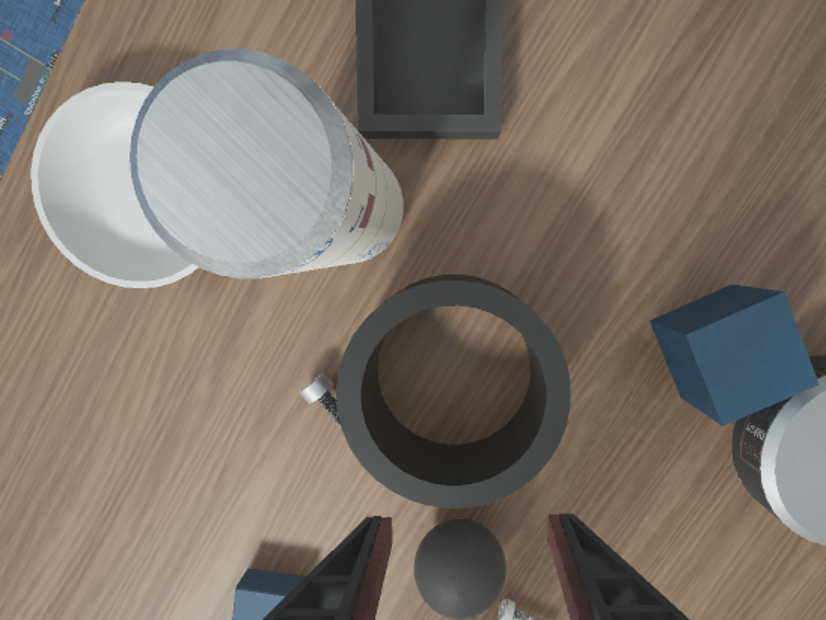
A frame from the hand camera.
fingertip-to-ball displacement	left 0.3cm / down 8.0cm / forward 10.4cm
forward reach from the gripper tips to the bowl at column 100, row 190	14.2cm
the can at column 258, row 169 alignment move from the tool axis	left 4.9cm / up 8.1cm
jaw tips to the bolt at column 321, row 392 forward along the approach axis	13.1cm
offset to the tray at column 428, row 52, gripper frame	left 1.8cm / up 14.7cm / forward 14.7cm
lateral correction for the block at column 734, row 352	right
